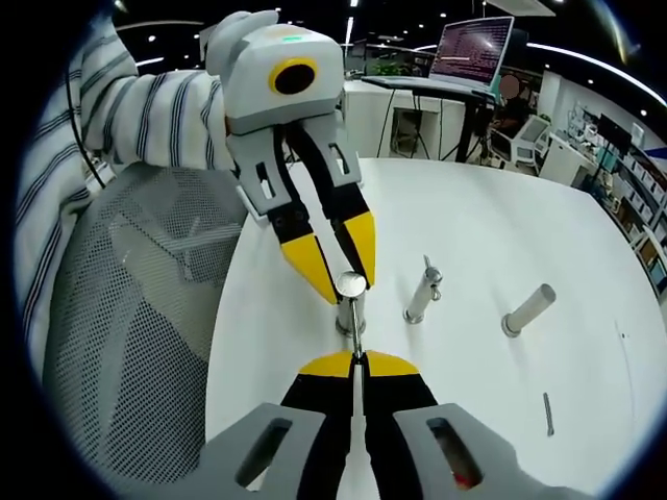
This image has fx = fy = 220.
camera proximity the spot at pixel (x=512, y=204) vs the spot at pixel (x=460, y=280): the spot at pixel (x=460, y=280)
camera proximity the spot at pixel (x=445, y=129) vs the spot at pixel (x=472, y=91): the spot at pixel (x=472, y=91)
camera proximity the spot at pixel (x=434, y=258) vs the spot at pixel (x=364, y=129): the spot at pixel (x=434, y=258)
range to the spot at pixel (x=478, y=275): 22 centimeters
